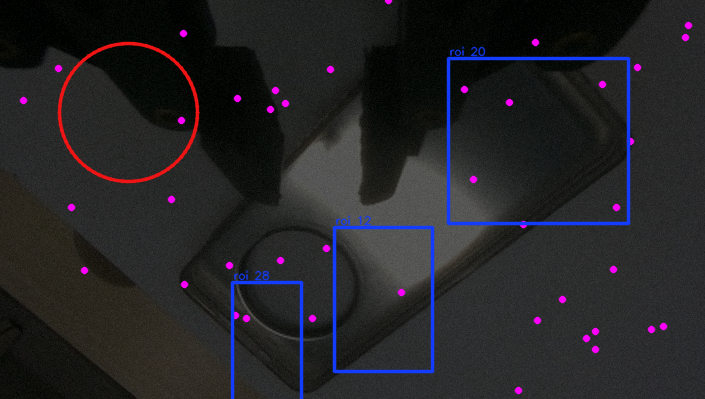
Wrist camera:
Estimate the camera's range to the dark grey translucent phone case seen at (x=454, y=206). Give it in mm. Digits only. 143
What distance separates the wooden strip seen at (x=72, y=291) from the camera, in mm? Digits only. 217
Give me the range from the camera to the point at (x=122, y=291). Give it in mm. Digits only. 211
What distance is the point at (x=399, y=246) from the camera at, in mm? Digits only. 152
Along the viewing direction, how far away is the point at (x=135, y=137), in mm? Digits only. 157
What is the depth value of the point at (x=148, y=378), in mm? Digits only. 229
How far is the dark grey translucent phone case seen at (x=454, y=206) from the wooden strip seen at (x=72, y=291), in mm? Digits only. 229
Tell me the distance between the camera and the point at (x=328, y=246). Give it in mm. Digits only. 158
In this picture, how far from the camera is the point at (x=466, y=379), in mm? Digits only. 165
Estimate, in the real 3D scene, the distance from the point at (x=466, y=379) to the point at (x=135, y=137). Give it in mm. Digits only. 184
